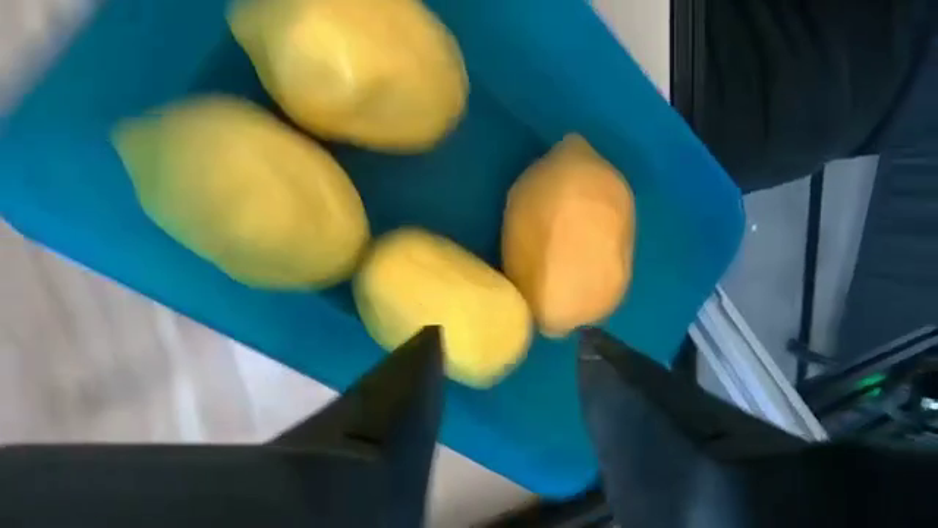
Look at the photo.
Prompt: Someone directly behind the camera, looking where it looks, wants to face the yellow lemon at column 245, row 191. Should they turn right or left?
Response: Left

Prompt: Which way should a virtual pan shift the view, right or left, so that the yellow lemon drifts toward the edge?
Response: Right

